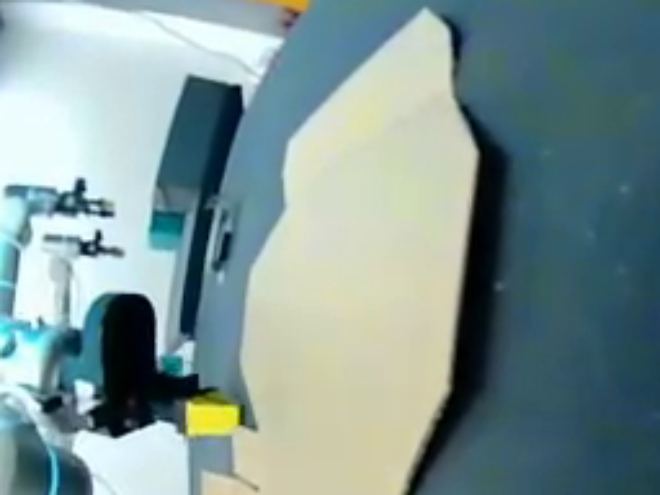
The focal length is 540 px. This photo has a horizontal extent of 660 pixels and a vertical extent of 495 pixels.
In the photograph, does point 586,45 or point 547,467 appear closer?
point 547,467

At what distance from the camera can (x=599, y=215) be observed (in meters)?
0.098

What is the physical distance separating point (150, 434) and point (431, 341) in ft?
10.278

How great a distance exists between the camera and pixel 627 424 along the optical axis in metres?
0.079

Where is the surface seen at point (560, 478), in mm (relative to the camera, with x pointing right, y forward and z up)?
(44, 90, -44)

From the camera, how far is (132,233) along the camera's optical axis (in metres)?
3.109

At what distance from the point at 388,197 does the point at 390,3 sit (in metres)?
0.138

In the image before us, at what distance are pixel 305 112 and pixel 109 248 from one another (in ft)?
6.556

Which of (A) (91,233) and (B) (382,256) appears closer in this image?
(B) (382,256)

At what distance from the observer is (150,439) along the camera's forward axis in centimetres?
290.0

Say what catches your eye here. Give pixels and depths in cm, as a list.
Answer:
- flat box (357, 320): 19.8 cm

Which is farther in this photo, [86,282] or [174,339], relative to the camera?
[86,282]

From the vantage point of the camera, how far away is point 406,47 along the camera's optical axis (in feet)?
0.683

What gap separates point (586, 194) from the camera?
10.3cm

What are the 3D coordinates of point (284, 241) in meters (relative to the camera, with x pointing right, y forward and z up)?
(-0.027, 0.327, 0.005)

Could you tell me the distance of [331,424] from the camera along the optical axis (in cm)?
20.7

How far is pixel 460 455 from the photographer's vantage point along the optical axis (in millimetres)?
123
